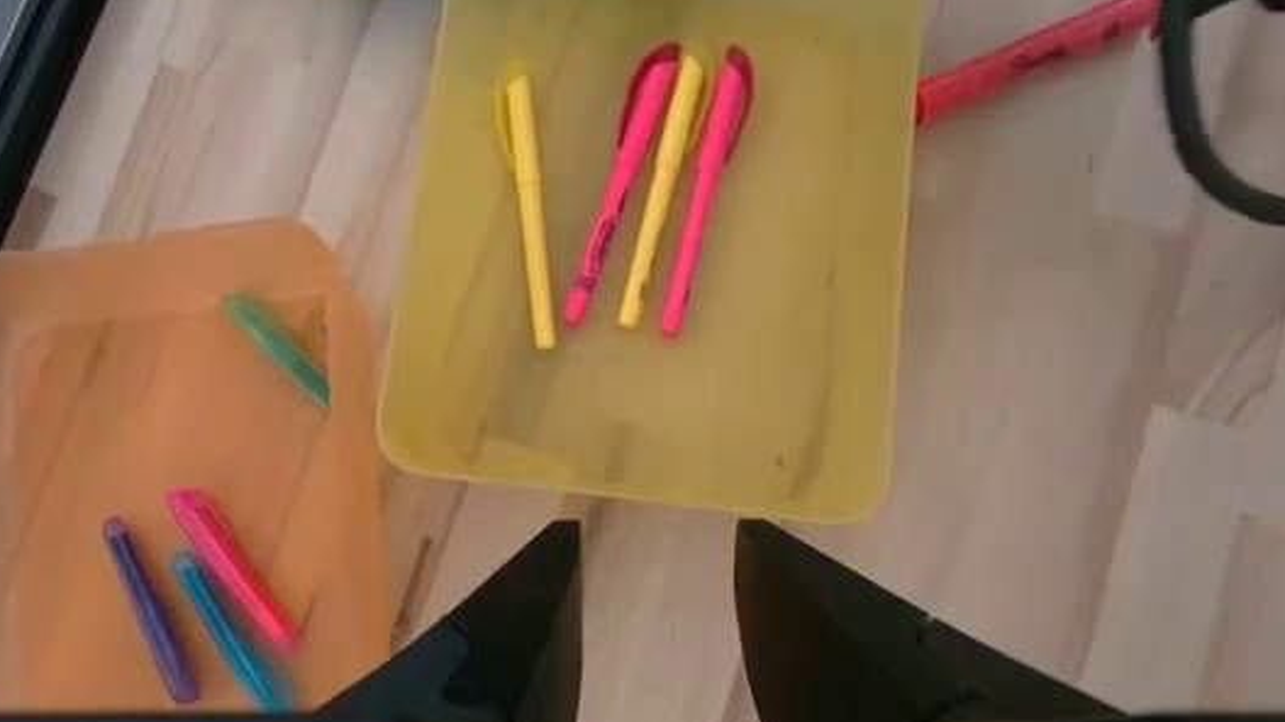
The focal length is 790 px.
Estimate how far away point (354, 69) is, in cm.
37.9
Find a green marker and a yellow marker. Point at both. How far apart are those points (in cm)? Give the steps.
Green marker: at (247, 308), depth ≈ 36.0 cm
Yellow marker: at (518, 115), depth ≈ 36.2 cm
Difference across the image ≈ 15.2 cm
Depth difference = 36.2 − 36.0 = 0.2 cm
Straight-line distance = √(difference across the image² + depth difference²) = √(15.2² + 0.2²) = 15.2 cm
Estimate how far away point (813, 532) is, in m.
0.34
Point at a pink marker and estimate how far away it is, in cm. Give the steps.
Position in the image: (735, 89)
Edge pixels: (670, 334), (744, 51)
Apparent span = √((744 − 670)² + (334 − 51)²) = 293 px
Physical span ≈ 13.6 cm
Depth = focal length × physical span ÷ apparent span = 790 × 13.6 ÷ 293 = 36.7 cm
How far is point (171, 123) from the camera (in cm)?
38.0
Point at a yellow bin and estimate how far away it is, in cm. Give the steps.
Position in the image: (727, 418)
Edge pixels: (416, 220), (902, 253)
Apparent span = √((902 − 416)² + (253 − 220)²) = 487 px
Physical span ≈ 22.1 cm
Depth = focal length × physical span ÷ apparent span = 790 × 22.1 ÷ 487 = 35.9 cm
